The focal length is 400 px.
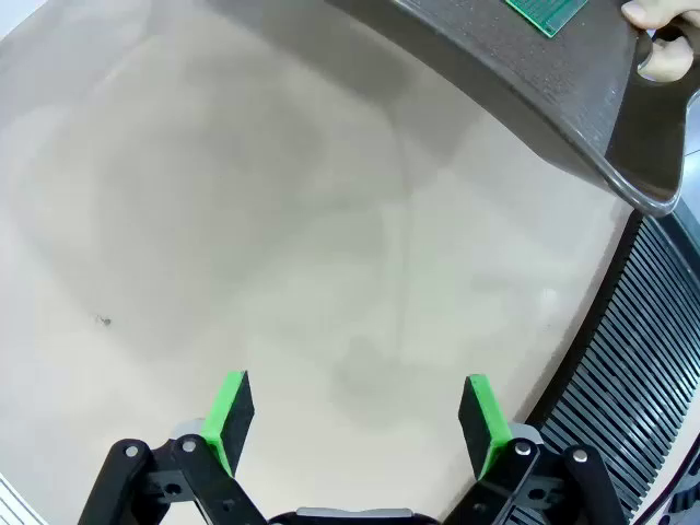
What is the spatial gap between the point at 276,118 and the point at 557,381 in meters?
0.300

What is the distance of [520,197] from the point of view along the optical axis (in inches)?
11.89

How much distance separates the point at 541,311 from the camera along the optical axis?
0.290 metres

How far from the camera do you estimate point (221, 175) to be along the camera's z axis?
267mm

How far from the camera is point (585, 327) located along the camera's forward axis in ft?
0.939

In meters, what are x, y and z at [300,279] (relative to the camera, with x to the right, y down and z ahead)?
(-0.034, 0.003, 0.264)

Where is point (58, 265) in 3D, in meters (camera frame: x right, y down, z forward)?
(-0.220, -0.007, 0.238)

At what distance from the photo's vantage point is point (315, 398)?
0.254 m

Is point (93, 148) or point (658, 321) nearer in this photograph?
point (93, 148)

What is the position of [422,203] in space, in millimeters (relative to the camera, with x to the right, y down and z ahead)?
(54, -53, 287)

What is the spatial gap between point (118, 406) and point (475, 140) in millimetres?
344

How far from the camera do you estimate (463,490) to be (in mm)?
258

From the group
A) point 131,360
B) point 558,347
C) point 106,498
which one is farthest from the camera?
point 558,347

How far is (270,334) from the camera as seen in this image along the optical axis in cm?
25.6

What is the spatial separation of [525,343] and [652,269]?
0.515 ft

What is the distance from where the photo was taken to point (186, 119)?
10.58 inches

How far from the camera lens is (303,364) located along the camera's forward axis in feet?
0.841

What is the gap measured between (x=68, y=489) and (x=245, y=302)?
0.213m

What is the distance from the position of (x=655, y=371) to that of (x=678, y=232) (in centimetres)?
13.8

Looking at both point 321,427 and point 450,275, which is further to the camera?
point 450,275

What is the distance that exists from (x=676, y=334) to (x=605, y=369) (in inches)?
4.46

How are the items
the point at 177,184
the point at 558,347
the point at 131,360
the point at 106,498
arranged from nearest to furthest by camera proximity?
the point at 106,498 < the point at 131,360 < the point at 177,184 < the point at 558,347
